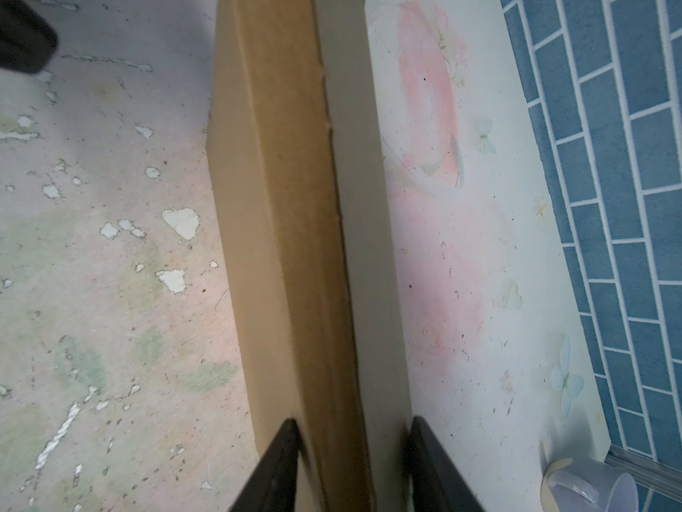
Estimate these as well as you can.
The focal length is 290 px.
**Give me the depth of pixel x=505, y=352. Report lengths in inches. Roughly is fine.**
14 in

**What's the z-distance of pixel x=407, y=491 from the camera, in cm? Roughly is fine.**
8 cm

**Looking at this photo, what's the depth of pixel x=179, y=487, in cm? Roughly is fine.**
18 cm

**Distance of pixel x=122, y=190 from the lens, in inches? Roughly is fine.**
7 in

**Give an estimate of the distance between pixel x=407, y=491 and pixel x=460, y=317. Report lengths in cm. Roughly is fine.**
26 cm

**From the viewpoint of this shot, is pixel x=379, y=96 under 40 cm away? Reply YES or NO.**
YES

